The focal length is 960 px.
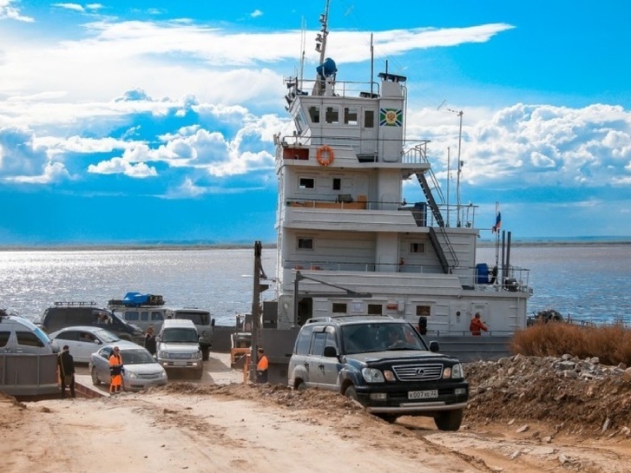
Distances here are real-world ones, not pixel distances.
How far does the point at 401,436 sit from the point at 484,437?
2.38 m

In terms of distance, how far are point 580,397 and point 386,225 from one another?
1954 centimetres

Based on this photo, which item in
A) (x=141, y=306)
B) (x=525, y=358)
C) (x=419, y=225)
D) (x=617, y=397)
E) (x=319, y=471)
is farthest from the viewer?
(x=141, y=306)

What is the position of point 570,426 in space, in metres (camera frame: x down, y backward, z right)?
(3.03, -15.37, 4.07)

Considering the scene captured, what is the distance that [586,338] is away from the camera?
21738 mm

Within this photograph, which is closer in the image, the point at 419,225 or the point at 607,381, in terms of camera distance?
the point at 607,381

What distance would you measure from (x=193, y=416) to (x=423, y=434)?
343cm

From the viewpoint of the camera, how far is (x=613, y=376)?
16.0 metres

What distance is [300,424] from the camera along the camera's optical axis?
12835 millimetres

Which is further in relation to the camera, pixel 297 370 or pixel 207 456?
pixel 297 370

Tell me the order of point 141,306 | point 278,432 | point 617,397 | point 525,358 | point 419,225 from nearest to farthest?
point 278,432, point 617,397, point 525,358, point 419,225, point 141,306

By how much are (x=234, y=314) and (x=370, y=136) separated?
131 feet

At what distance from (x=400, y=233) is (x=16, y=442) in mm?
25395

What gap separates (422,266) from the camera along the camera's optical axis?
1440 inches

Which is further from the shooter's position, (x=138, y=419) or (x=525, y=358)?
(x=525, y=358)

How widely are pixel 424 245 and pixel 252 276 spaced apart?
22.8ft

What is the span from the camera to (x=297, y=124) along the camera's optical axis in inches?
1530

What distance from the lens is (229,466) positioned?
10.2m

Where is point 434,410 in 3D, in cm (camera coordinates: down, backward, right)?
(266, -1469, 181)

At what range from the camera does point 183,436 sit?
12008 millimetres

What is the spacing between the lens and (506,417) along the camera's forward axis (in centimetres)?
1696

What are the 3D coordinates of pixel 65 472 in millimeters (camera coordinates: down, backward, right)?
(2411, -9851, -2553)

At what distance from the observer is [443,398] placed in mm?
14693
